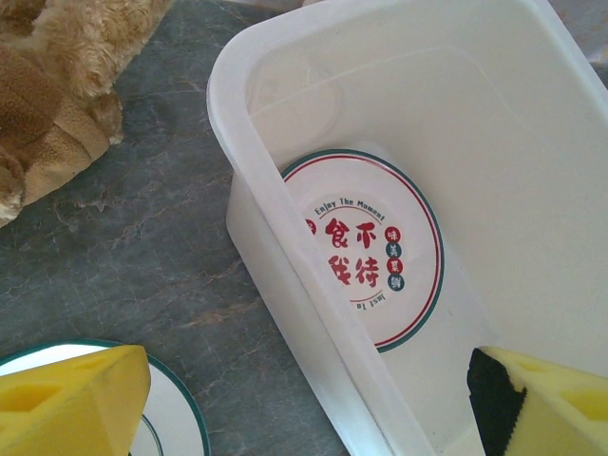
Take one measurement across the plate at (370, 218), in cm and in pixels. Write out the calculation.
True size ~ 17.4 cm
Edges: (333, 149), (425, 321)
Apparent size = sqrt((425 - 333)**2 + (321 - 149)**2) = 195 px
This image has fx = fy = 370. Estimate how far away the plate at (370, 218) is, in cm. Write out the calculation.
Distance from the camera = focal length * true size / apparent size = 370 * 17.4 / 195 = 33.0 cm
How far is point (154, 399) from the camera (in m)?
0.260
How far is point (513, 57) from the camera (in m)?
0.252
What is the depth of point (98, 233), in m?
0.287
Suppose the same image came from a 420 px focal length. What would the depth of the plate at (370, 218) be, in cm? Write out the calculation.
Distance from the camera = focal length * true size / apparent size = 420 * 17.4 / 195 = 37.5 cm
